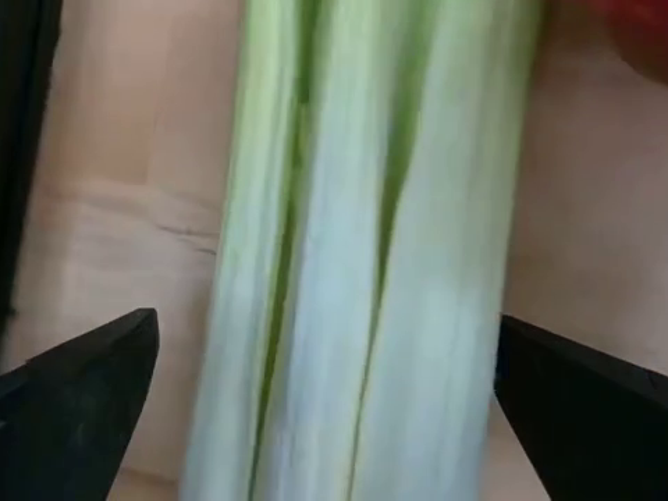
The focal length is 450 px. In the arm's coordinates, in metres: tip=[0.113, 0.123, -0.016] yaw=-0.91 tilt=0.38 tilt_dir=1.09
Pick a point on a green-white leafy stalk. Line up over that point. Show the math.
Green-white leafy stalk: at (370, 237)
Where the gripper would land: (331, 332)
Offset right in the picture ≈ 0.010 m
Offset up in the picture ≈ 0.023 m
Picture right, in the arm's axes = (cos(yaw), sin(yaw)) = (cos(-0.91), sin(-0.91)) = (0.614, -0.790)
Picture up, in the arm's axes = (-sin(yaw), cos(yaw)) = (0.790, 0.614)
Move = offset right * picture right + offset up * picture up = 0.010 * (0.614, -0.790) + 0.023 * (0.790, 0.614) = (0.024, 0.006) m
New position = tip + move = (0.113, 0.123) + (0.024, 0.006) = (0.137, 0.129) m
Length of the move = sqrt(0.024^2 + 0.006^2) = 0.025 m
Lined up already (within 0.02 m)? 0.025 >= 0.02, so no
